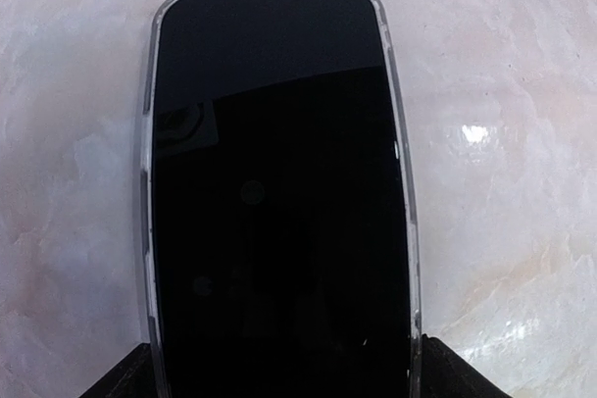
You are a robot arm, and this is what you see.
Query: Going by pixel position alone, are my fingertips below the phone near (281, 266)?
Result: yes
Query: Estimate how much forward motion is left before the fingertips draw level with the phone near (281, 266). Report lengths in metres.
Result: 0.014 m
